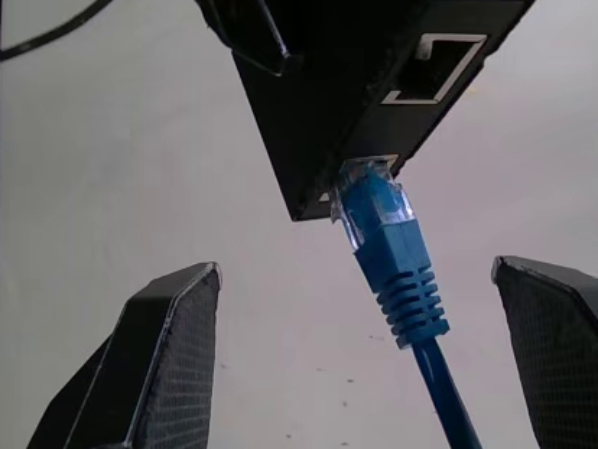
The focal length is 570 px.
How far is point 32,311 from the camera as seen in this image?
227mm

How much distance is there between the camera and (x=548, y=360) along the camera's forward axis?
8.3 centimetres

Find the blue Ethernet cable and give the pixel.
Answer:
[400,272]

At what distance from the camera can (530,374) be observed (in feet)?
0.297

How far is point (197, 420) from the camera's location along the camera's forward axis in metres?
0.080

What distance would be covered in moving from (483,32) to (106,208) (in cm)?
20.7

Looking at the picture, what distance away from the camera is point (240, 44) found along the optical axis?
100 millimetres

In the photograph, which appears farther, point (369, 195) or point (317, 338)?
point (317, 338)

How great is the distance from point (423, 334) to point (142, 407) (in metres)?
0.044

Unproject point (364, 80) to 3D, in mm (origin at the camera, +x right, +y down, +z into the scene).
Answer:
(9, -20, 80)

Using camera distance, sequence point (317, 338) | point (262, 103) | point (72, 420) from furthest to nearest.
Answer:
point (317, 338)
point (262, 103)
point (72, 420)

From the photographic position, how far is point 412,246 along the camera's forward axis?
92 millimetres

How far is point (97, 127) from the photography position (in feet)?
0.903

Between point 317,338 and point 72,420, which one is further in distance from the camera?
point 317,338

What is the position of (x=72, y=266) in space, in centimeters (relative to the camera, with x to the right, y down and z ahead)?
(-9.3, 1.7, 23.5)

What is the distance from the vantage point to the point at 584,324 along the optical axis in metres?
0.072

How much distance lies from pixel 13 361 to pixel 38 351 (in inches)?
0.41

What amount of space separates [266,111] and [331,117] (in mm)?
24
